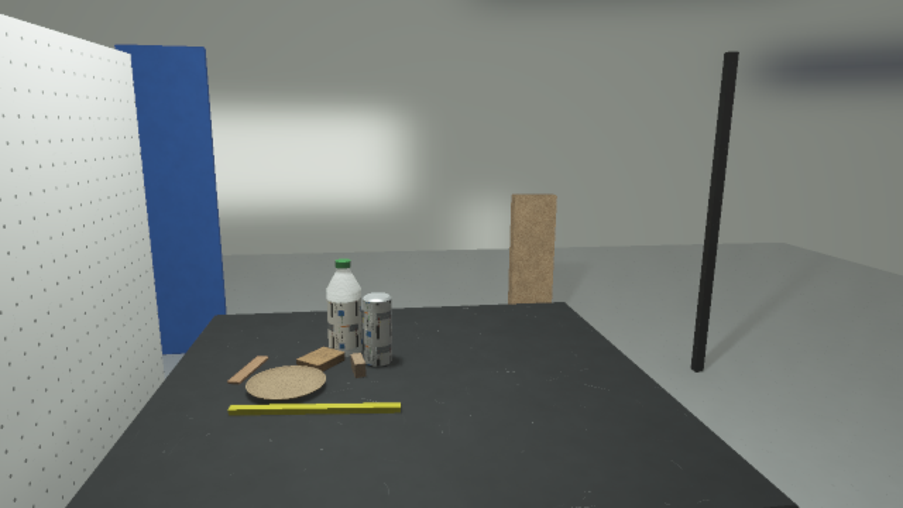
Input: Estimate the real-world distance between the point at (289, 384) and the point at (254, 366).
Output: roughly 112 millimeters
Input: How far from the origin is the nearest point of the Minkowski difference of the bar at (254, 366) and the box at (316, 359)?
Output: roughly 70 millimeters
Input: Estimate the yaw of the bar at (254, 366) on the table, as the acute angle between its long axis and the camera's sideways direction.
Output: roughly 82 deg
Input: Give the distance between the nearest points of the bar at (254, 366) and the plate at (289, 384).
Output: roughly 23 millimeters
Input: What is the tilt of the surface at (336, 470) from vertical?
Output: roughly 90 deg
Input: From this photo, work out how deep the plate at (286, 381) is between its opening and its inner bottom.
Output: roughly 10 millimeters
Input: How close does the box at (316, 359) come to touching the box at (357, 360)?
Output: roughly 31 millimeters
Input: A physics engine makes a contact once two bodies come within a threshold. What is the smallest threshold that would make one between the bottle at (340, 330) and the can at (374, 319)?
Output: roughly 36 millimeters
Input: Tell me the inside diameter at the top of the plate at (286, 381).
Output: roughly 129 millimeters
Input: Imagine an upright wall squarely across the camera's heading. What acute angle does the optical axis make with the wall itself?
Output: roughly 77 deg
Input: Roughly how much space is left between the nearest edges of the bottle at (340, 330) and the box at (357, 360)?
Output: roughly 53 millimeters
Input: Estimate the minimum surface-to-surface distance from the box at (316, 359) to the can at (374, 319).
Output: roughly 40 millimeters
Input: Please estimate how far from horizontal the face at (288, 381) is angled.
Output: roughly 1 deg
